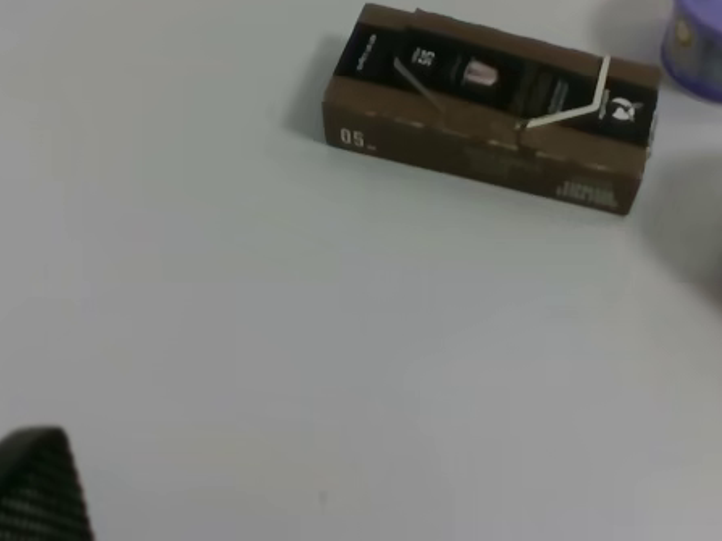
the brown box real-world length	0.151 m
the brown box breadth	0.073 m
